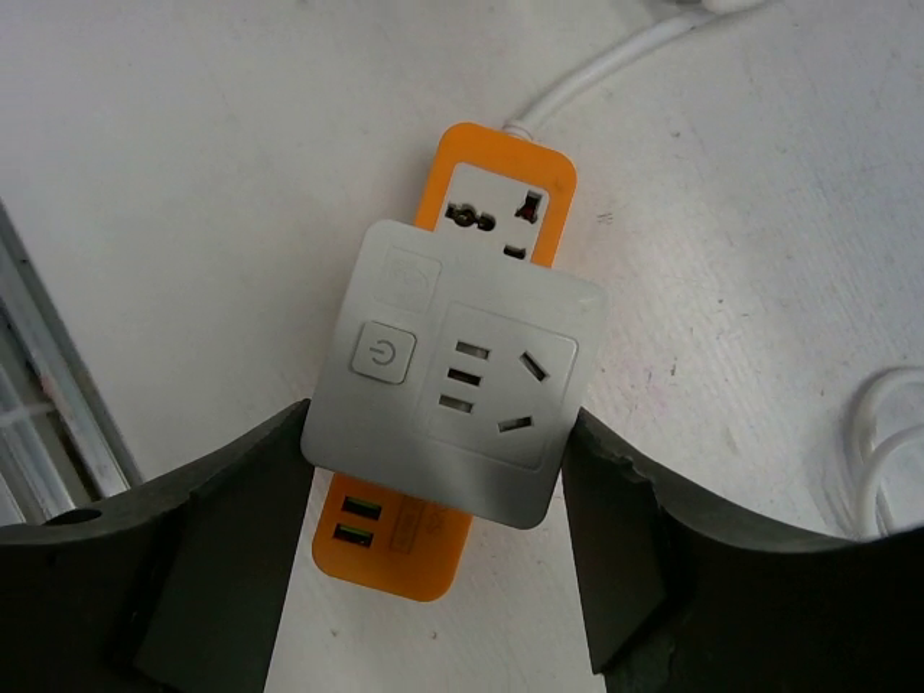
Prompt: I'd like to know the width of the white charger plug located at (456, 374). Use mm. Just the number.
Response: 58

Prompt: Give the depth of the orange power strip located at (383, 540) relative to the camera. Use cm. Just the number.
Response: 17.9

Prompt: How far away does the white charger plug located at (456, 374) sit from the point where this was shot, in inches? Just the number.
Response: 5.1

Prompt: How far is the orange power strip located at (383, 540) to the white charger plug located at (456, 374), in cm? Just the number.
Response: 7.7

